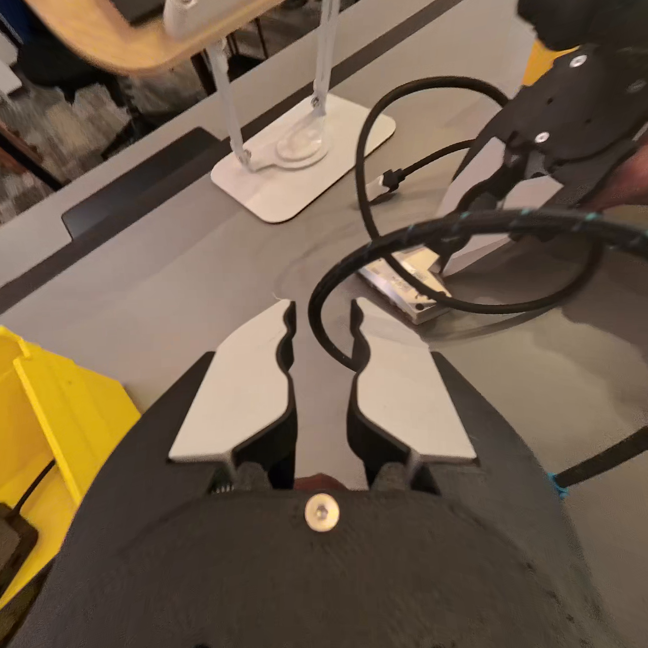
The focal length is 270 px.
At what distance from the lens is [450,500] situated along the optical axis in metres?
0.054

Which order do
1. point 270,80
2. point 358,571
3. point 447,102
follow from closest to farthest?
point 358,571
point 447,102
point 270,80

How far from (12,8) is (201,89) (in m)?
0.974

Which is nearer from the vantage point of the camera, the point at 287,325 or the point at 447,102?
the point at 287,325

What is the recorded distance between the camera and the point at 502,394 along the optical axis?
21.0 cm

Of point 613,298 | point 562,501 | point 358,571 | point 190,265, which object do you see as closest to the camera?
point 358,571

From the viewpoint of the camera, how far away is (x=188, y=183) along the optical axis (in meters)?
0.387

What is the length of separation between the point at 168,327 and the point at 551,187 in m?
0.348

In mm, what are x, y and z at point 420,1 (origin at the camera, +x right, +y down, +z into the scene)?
(176, -591, 498)

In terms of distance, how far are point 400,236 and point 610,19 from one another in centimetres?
14.6

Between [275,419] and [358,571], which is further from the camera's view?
[275,419]

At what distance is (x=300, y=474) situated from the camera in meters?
0.210

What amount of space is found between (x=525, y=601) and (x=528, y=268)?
27.7 centimetres

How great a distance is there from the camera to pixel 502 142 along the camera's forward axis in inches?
8.12

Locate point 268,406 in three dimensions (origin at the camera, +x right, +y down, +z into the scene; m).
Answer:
(-0.015, 0.022, 0.073)

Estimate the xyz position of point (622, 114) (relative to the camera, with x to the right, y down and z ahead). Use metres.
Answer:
(0.169, -0.119, 0.154)

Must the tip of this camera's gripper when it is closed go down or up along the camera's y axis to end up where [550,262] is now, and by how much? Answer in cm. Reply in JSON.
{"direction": "up", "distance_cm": 4.5}

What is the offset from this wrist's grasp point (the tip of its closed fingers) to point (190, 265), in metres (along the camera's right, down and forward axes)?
(-0.158, -0.059, 0.178)

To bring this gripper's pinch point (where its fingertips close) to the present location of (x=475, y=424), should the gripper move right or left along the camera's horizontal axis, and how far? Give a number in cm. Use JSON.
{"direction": "right", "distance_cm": 3.8}

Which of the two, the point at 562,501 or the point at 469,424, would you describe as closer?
the point at 469,424

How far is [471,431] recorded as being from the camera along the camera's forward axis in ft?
0.220

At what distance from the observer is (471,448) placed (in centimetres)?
6.3

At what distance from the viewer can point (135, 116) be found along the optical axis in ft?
4.663

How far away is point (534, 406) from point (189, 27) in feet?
1.211

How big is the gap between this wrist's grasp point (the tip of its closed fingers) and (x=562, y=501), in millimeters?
204

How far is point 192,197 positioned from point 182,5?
216 mm

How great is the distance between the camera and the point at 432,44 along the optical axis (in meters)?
0.431
